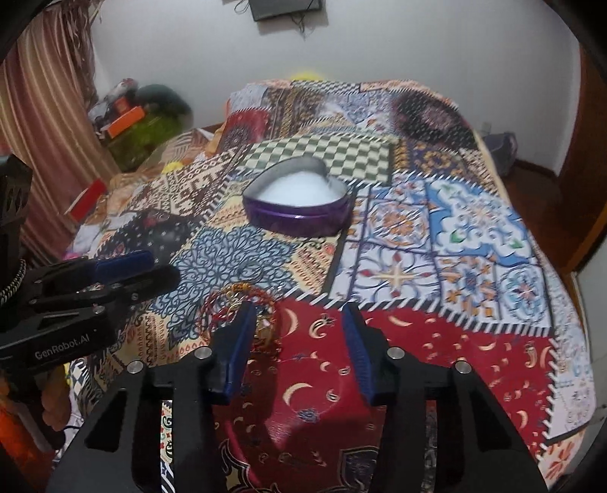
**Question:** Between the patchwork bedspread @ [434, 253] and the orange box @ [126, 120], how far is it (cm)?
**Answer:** 174.1 centimeters

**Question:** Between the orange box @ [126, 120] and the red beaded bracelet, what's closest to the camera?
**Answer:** the red beaded bracelet

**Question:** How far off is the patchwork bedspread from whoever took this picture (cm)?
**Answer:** 18.4 centimeters

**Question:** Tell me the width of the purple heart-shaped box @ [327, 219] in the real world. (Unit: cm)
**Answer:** 9.8 centimeters

